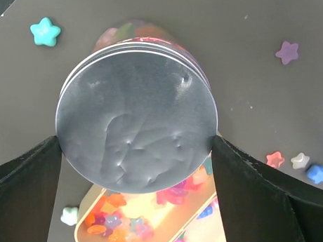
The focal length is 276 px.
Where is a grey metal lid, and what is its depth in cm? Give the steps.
Pixel: (136, 121)
Edge pixels: (80, 63), (195, 170)
Apparent size = √((195 − 80)² + (170 − 63)²) = 157 px
Real size ≈ 8.5 cm
Distance = focal length × real size ÷ apparent size = 276 × 8.5 ÷ 157 = 14.9 cm
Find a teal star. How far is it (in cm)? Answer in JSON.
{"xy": [45, 31], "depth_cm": 23.0}
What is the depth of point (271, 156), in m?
0.32
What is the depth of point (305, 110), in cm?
29.6
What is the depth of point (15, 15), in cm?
23.0
